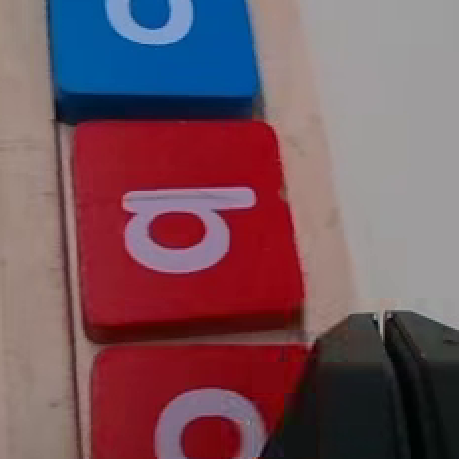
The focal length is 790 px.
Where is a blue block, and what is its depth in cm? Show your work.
Pixel: (150, 16)
Endpoints: (51, 26), (249, 21)
Size in pixels = √((249 - 51)² + (26 - 21)²) = 198 px
True size ≈ 3.2 cm
Distance = focal length · true size / size in pixels = 790 · 3.2 / 198 = 12.8 cm
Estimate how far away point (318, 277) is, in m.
0.127
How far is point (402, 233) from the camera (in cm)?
14.1
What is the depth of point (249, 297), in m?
0.117
